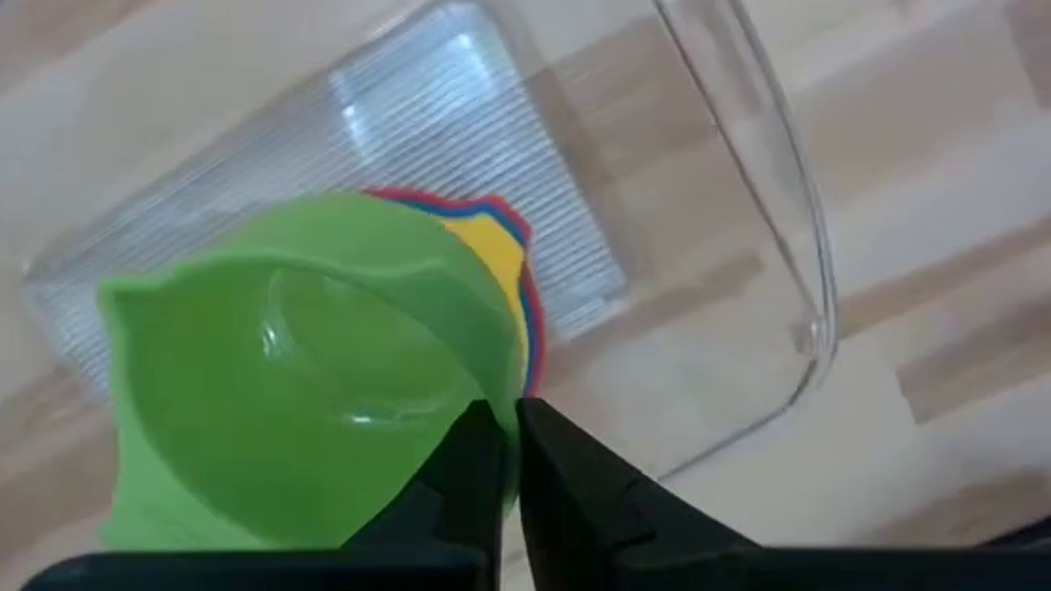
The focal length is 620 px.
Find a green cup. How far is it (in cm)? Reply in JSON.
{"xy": [317, 341], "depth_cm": 14.0}
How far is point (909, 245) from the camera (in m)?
0.216
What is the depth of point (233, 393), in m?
0.133
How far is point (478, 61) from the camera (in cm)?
21.3
